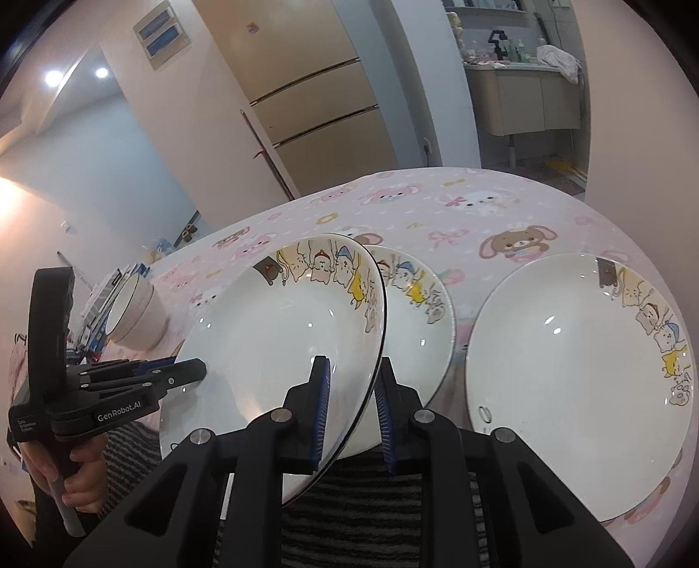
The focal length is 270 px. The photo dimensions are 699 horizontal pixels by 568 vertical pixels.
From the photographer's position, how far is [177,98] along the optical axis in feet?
3.70

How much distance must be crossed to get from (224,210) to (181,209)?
191.7 cm

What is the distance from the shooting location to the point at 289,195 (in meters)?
1.52

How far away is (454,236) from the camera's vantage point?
0.28 m

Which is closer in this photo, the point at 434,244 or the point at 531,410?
the point at 531,410

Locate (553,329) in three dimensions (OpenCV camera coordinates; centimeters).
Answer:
(16.5, 2.8, 16.9)

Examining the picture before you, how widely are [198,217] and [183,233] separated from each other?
485 millimetres

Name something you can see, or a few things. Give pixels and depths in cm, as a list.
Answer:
- raised plate [280, 344]: 18.9 cm

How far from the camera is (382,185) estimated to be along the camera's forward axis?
0.41m

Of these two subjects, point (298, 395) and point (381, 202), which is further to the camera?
point (381, 202)

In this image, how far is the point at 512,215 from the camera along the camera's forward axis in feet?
0.88

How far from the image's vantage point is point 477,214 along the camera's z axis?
0.29 metres

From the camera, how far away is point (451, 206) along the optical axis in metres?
0.32

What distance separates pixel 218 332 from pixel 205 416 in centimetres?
7.7

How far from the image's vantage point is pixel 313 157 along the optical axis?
3.758ft

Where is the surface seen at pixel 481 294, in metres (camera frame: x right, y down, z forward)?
(0.117, 0.000, 0.218)

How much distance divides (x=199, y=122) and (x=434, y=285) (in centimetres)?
188.6

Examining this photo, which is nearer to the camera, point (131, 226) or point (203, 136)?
point (203, 136)
